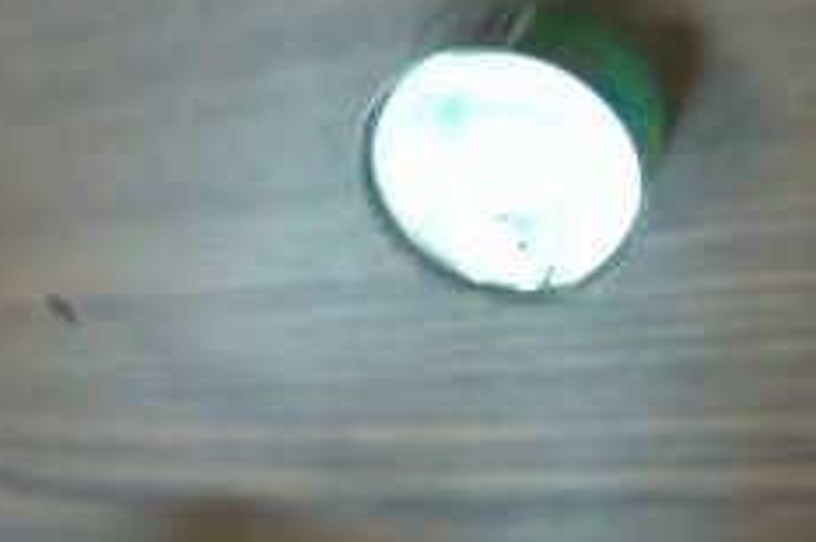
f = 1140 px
Does the can seen at (516,124) have a width larger than 5 centimeters? Write 1 for yes and 0 for no.
Answer:
1
